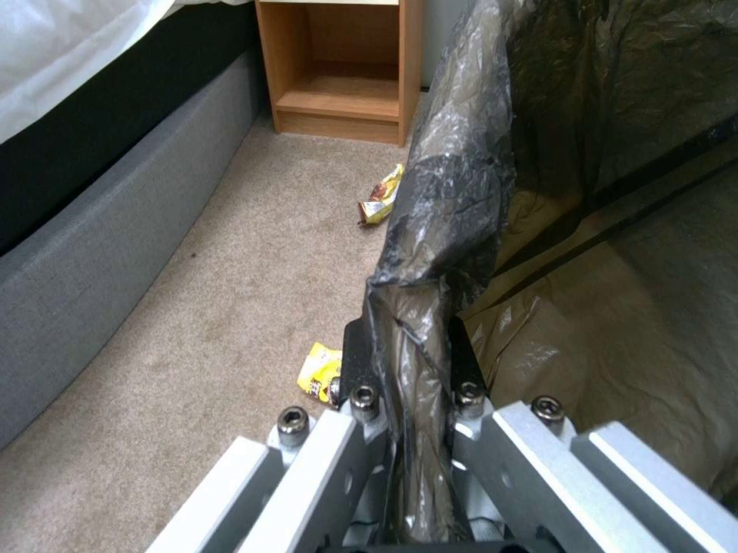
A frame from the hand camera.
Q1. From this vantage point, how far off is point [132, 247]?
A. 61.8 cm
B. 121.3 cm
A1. A.

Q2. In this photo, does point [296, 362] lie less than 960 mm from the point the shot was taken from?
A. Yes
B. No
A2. A.

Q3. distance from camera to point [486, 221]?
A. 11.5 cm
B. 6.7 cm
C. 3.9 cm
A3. A.

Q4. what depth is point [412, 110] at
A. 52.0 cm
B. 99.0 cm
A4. B.

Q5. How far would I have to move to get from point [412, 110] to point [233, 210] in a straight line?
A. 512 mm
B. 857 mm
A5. A.

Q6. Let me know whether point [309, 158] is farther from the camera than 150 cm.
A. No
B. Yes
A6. A.

